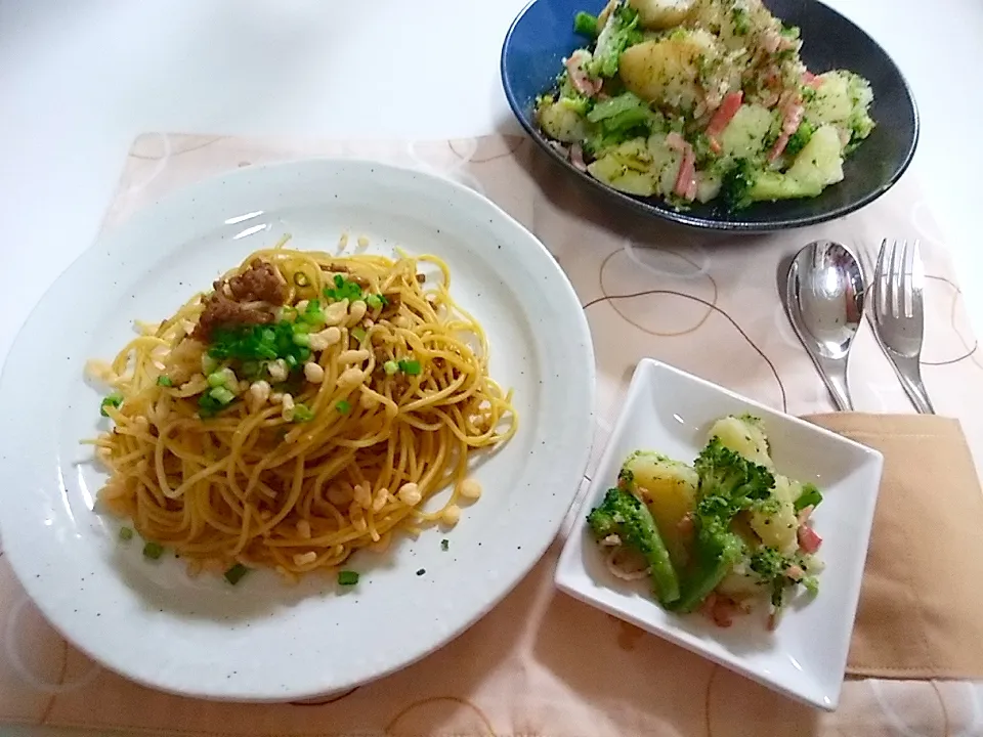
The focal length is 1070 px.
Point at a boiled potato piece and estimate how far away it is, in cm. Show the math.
Position in the image: (664, 494)
Endpoints: (646, 450), (685, 559)
Apparent size = √((685 − 646)² + (559 − 450)²) = 116 px
Physical size ≈ 4.8 cm
Distance = focal length × physical size / apparent size = 1070 × 4.8 / 116 = 44.3 cm
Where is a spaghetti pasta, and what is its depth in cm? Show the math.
Position in the image: (299, 414)
Endpoints: (109, 469), (486, 355)
Apparent size = √((486 − 109)² + (469 − 355)²) = 394 px
Physical size ≈ 17.1 cm
Distance = focal length × physical size / apparent size = 1070 × 17.1 / 394 = 46.4 cm
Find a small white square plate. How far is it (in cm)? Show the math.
Position in the image: (839, 525)
Endpoints: (630, 387), (842, 682)
Apparent size = √((842 − 630)² + (682 − 387)²) = 363 px
Physical size ≈ 14.8 cm
Distance = focal length × physical size / apparent size = 1070 × 14.8 / 363 = 43.6 cm
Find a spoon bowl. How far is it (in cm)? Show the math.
Position in the image: (827, 310)
Endpoints: (819, 241), (840, 408)
Apparent size = √((840 − 819)² + (408 − 241)²) = 168 px
Physical size ≈ 8.4 cm
Distance = focal length × physical size / apparent size = 1070 × 8.4 / 168 = 53.5 cm
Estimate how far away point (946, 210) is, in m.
0.599
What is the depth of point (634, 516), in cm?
42.7
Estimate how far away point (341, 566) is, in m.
0.443
